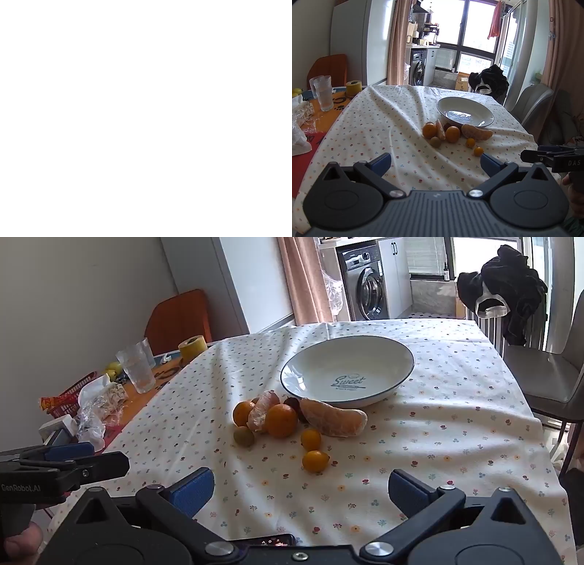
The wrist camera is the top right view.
Is the yellow tape roll at (353, 87) more distant from the camera than 100 centimeters? Write 1 for yes and 0 for no.
0

The white bowl at (465, 109) — depth? (in cm)
51.8 centimeters

Distance from camera: which is greater, the green fruit at (435, 142) or the point at (493, 118)?
The point at (493, 118)

For this image, determine the depth of the point at (424, 16). (in cm)
230.0 centimeters

Assess if the smaller peeled segment at (440, 129) is at a larger distance from the camera than the point at (466, 27). Write 1 for yes and 0 for no.
0

